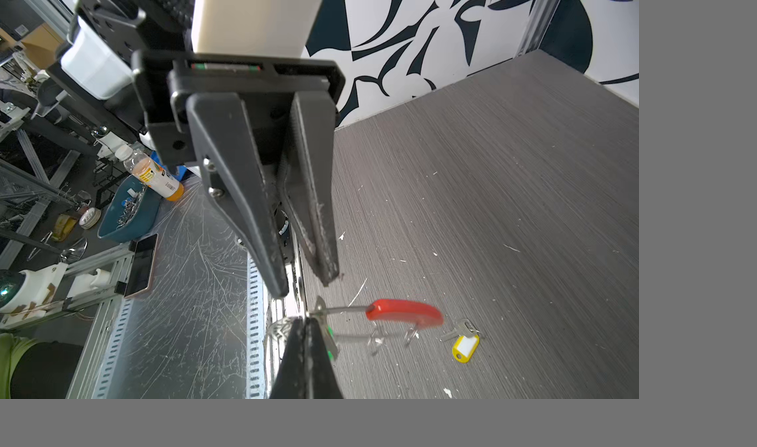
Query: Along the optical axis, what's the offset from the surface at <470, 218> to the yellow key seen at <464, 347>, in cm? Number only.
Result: -9.1
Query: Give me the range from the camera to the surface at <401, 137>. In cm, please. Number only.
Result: 57.7
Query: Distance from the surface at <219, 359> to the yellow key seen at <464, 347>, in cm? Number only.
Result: 42.9
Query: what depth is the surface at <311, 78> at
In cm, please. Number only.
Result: 12.0
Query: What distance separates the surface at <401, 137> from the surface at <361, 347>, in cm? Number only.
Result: 46.0
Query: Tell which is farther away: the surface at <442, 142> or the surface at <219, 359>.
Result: surface at <442, 142>
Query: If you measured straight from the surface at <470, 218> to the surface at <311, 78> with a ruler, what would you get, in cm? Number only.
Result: 44.8
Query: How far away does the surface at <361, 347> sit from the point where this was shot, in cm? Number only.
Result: 37.9
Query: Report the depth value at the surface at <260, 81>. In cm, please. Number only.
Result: 10.4
